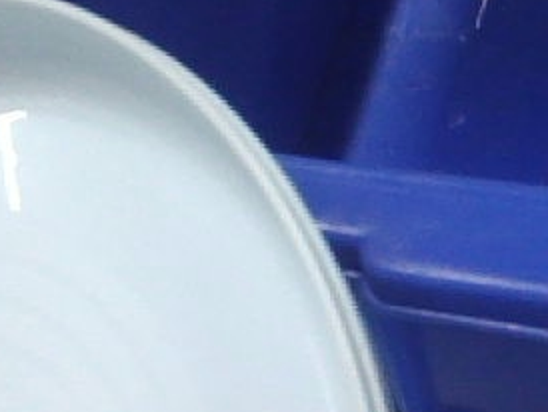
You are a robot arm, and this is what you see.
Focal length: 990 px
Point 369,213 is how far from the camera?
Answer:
19.4 centimetres from the camera.
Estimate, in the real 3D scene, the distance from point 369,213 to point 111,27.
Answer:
Approximately 7.0 centimetres.
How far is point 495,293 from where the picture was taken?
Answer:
About 18.0 centimetres.
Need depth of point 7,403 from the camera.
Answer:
Roughly 16.3 centimetres.
